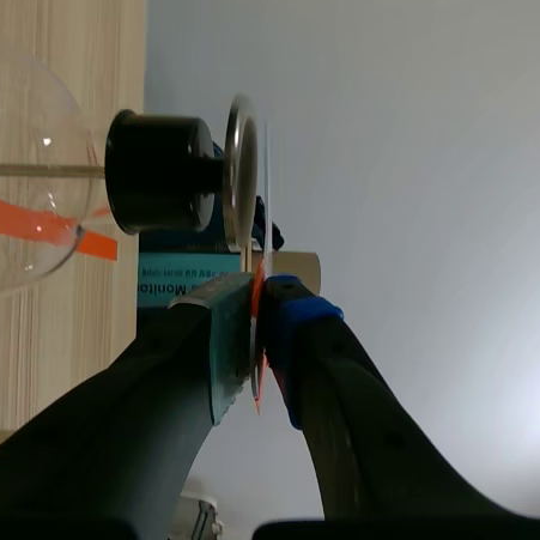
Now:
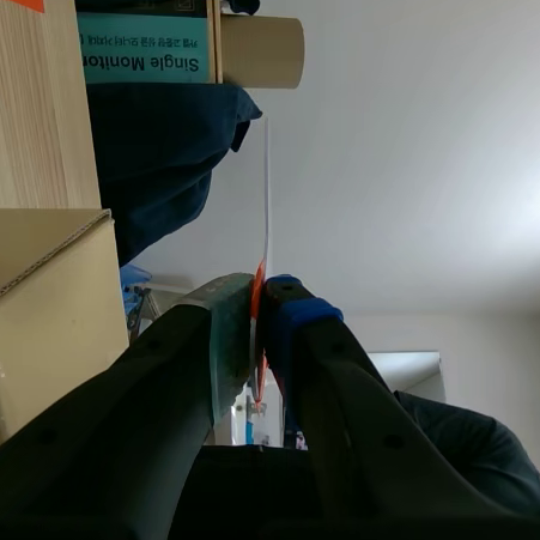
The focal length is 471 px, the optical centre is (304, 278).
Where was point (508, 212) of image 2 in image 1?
[529, 411]
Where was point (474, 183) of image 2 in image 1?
[490, 383]
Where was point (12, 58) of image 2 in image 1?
[88, 297]
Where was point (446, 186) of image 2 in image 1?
[461, 385]
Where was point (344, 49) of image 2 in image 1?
[356, 266]
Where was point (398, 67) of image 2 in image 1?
[405, 280]
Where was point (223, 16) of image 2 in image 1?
[253, 252]
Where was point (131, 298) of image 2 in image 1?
hidden
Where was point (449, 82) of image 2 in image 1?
[453, 291]
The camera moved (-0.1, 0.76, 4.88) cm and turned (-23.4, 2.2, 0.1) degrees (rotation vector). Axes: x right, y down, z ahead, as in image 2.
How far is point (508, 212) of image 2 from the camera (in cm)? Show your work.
In image 1: (529, 411)
Lens distortion: small
Corrected for the turn = (529, 411) rotated by (23.4, -2.2, -0.1) degrees = (501, 214)
Parallax in x = 501 - 508 = -7 px, too small to triangulate
Depth by eye ≈ 165.5 cm
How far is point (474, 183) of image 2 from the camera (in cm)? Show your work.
In image 1: (490, 383)
Lens distortion: small
Corrected for the turn = (490, 383) rotated by (23.4, -2.2, -0.1) degrees = (468, 187)
Parallax in x = 468 - 474 = -6 px, too small to triangulate
Depth by eye ≈ 150.1 cm
